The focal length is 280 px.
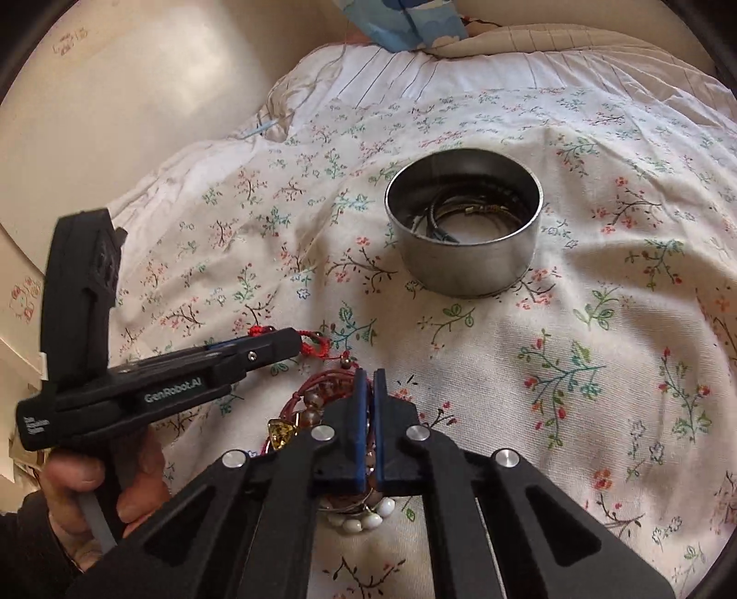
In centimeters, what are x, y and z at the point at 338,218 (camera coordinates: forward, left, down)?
(22.7, 2.6, -7.6)

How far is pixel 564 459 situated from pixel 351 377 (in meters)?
0.116

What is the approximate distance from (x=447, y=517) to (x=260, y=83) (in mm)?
1041

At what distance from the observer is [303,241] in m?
0.293

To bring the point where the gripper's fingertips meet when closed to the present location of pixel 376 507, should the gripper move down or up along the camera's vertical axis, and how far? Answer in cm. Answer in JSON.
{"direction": "down", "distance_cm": 5.7}

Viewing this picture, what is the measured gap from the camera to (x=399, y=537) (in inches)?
3.83

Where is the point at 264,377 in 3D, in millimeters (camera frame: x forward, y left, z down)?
(172, 69, 44)

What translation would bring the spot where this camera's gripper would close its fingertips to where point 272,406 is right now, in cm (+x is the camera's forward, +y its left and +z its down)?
(3.3, 6.2, 2.4)

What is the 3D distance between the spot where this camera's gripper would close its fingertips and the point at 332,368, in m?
0.046

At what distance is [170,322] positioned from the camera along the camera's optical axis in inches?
9.87

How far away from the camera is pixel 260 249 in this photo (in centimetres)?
30.4

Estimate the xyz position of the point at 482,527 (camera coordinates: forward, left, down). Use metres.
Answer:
(0.043, -0.023, 0.045)

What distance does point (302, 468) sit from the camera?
2.49 inches

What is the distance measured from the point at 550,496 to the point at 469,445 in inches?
2.71

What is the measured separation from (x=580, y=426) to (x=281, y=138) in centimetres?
67.0

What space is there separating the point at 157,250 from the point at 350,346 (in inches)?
13.30

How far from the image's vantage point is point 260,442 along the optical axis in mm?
147

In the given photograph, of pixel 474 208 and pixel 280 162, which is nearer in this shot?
pixel 474 208

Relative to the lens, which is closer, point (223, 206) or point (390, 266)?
point (390, 266)

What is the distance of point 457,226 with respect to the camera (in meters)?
0.194

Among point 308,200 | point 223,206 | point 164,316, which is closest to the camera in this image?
point 164,316

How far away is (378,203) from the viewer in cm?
23.5

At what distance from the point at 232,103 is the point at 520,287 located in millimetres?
908

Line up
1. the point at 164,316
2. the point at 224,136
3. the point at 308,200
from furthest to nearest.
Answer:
the point at 224,136, the point at 308,200, the point at 164,316

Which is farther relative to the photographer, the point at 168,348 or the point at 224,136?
the point at 224,136

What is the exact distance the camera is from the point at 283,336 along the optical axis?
163mm

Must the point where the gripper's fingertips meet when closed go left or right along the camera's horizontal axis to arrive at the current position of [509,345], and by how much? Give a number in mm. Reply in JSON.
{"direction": "right", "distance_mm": 72}
